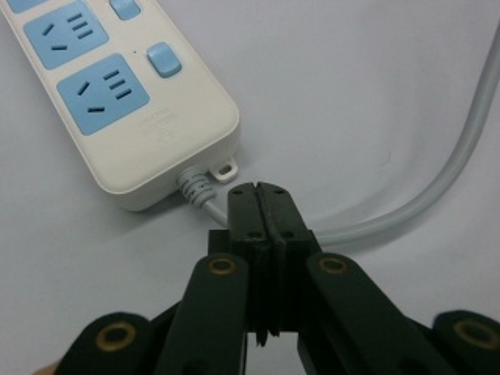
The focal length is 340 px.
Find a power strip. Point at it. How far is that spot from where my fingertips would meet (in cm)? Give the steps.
Where the fingertips would meet: pixel (257, 210), depth ≈ 11.4 cm
Power strip: pixel (146, 107), depth ≈ 15.4 cm
Forward = object depth - fingertip depth = 15.4 - 11.4 = 4.0 cm
Right of the fingertips ≈ -4.7 cm
Down from the fingertips ≈ -4.4 cm
Straight-line distance = sqrt(forward^2 + right^2 + down^2) = sqrt(4.0^2 + (-4.7)^2 + (-4.4)^2) = 7.6 cm
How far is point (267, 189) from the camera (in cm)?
11.0
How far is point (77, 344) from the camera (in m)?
0.054
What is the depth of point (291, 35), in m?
0.202
